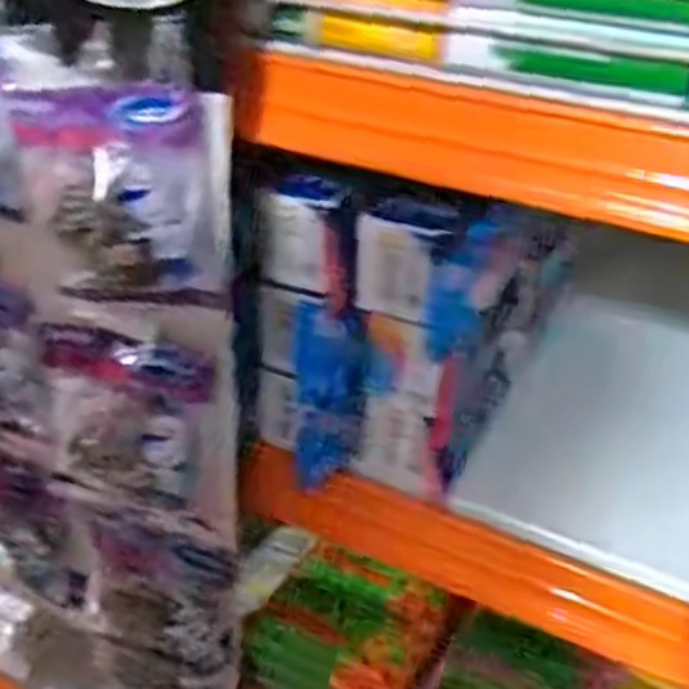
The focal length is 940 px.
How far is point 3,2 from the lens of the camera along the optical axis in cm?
36.7

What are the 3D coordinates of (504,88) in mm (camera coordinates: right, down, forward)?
(57, -91, 335)

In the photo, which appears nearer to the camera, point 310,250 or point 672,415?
point 310,250

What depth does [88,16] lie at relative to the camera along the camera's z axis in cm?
34.7

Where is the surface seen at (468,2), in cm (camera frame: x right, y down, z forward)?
(4.4, -12.1, 33.0)

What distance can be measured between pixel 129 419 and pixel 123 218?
0.115 metres

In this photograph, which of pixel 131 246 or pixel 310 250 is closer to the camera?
pixel 131 246

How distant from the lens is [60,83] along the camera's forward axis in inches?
14.40

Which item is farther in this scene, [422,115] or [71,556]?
[71,556]

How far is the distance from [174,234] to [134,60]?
0.066 meters

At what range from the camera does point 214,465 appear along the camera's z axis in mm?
445

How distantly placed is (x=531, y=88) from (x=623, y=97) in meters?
0.031

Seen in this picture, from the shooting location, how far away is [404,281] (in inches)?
15.57

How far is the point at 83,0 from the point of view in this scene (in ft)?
1.127

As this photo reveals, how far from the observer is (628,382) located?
0.502 metres

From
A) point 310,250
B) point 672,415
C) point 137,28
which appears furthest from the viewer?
point 672,415

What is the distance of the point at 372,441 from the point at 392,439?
0.012 metres

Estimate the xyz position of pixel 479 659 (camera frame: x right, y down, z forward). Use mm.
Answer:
(79, 186, 570)

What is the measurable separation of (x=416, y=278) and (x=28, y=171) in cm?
17.1

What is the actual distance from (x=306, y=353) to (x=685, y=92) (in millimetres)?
200

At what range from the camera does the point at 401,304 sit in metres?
0.403

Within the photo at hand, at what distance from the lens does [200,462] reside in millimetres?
440

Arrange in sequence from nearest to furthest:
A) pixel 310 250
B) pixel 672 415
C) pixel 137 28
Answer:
1. pixel 137 28
2. pixel 310 250
3. pixel 672 415
